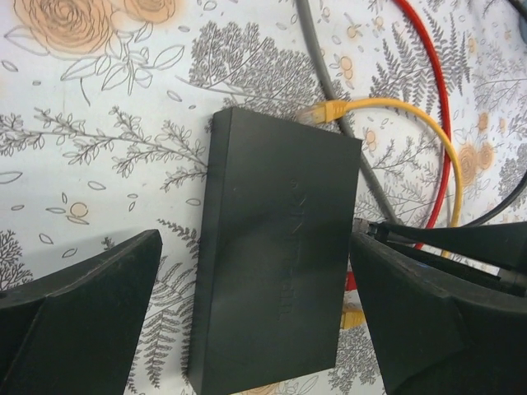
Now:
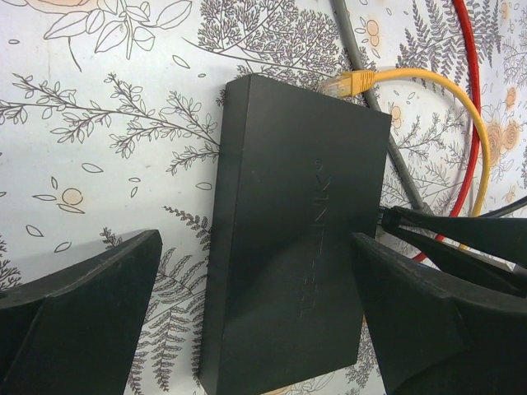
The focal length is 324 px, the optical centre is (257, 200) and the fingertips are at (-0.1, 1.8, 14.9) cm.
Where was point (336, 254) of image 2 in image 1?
[312, 263]
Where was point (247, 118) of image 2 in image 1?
[229, 143]
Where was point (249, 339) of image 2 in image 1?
[232, 339]
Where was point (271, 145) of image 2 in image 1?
[250, 166]
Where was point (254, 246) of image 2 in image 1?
[236, 254]
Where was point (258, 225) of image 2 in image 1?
[240, 235]
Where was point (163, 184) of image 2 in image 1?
[157, 200]
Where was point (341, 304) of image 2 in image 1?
[319, 310]
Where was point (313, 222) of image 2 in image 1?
[290, 234]
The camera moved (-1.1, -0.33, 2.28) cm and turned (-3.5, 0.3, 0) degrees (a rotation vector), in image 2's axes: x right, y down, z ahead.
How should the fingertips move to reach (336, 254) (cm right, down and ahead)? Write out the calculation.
In image 1: (312, 263)
Lens distortion: small
Without the rotation = (312, 263) rotated by (3.5, -0.3, 0) degrees = (310, 243)
Shift in x = 310 - 336 = -26 px
Pixels from centre = 310 - 257 = 53 px
Depth = (focal length × move right - pixels from centre × move ahead) / shift = (324 × (-1.1) - 53 × 2.28) / (-26) = (-356.4 - 120.84) / (-26) = -477.24 / (-26) = 18.4 cm
Right of the camera = (x - centre x) × depth / focal length = (336 - 257) × 18.4 / 324 = 4.5 cm
Down from the camera = (y - centre y) × depth / focal length = (254 - 200) × 18.4 / 324 = 3.1 cm
From the fingertips = (right, down, depth) - fingertips = (4.5, 3.1, 18.4) - (-0.1, 1.8, 14.9) = (4.6, 1.3, 3.5) cm
Would the fingertips close on that exact spot? no
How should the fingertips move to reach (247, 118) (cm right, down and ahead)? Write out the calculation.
In image 1: (229, 143)
Lens distortion: small
Without the rotation = (229, 143) rotated by (3.5, -0.3, 0) degrees = (227, 122)
Shift in x = 227 - 247 = -20 px
Pixels from centre = 227 - 257 = -30 px
Depth = (focal length × move right - pixels from centre × move ahead) / shift = (324 × (-1.1) - (-30) × 2.28) / (-20) = (-356.4 - (-68.4)) / (-20) = -288 / (-20) = 14.4 cm
Right of the camera = (x - centre x) × depth / focal length = (247 - 257) × 14.4 / 324 = -0.4 cm
Down from the camera = (y - centre y) × depth / focal length = (118 - 200) × 14.4 / 324 = -3.6 cm
From the fingertips = (right, down, depth) - fingertips = (-0.4, -3.6, 14.4) - (-0.1, 1.8, 14.9) = (-0.3, -5.4, -0.5) cm
Would the fingertips close on that exact spot? no
